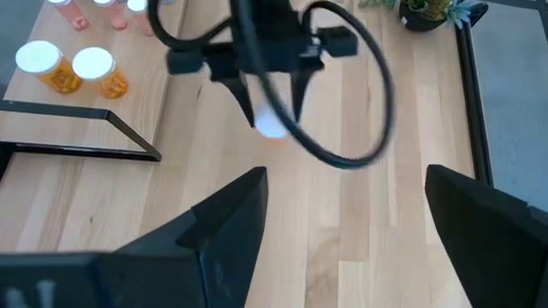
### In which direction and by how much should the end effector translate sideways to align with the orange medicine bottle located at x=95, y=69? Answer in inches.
Left: 11.3 in.

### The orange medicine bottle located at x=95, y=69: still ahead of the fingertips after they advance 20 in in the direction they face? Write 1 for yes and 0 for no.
0

